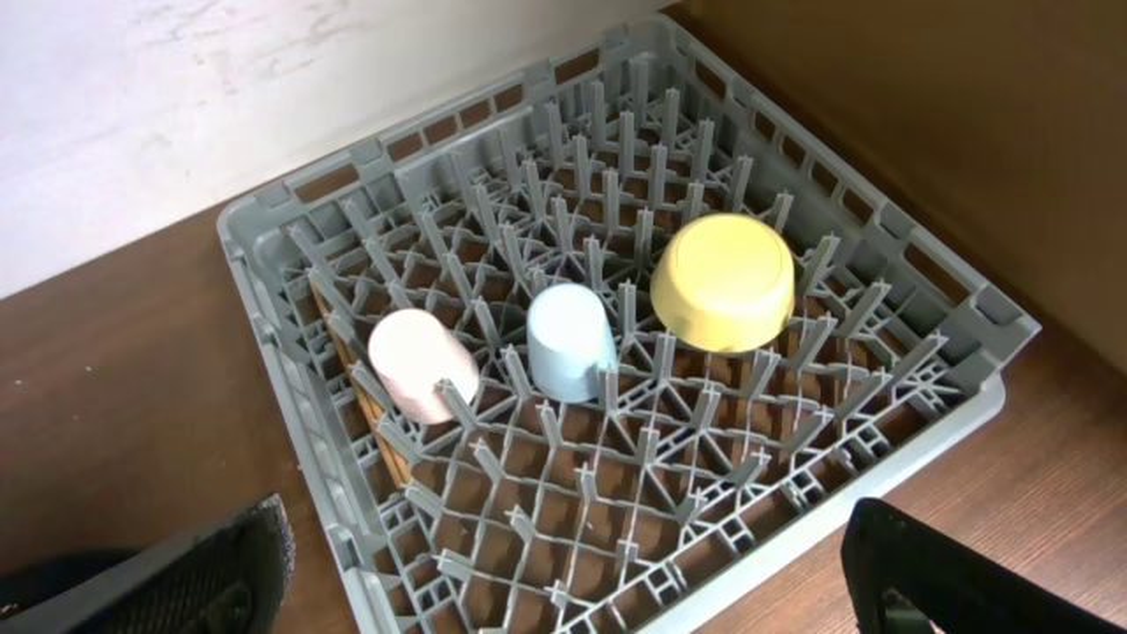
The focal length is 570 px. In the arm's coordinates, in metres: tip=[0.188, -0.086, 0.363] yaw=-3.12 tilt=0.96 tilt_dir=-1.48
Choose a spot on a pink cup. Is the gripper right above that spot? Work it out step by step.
Pink cup: at (416, 353)
Where the gripper would land: (604, 618)
Error right in the picture ≈ -0.129 m
Error up in the picture ≈ 0.167 m
Picture right, in the arm's axes = (cos(yaw), sin(yaw)) = (cos(-3.12), sin(-3.12)) = (-1.000, -0.022)
Picture up, in the arm's axes = (-sin(yaw), cos(yaw)) = (0.022, -1.000)
Move = error right · picture right + error up · picture up = -0.129 · (-1.000, -0.022) + 0.167 · (0.022, -1.000) = (0.133, -0.164) m
Target = tip + move = (0.188, -0.086) + (0.133, -0.164) = (0.321, -0.250) m
Distance to move = √(0.133² + (-0.164)²) = 0.211 m
Lined up (within 0.02 m)? 0.211 ≥ 0.02, so no
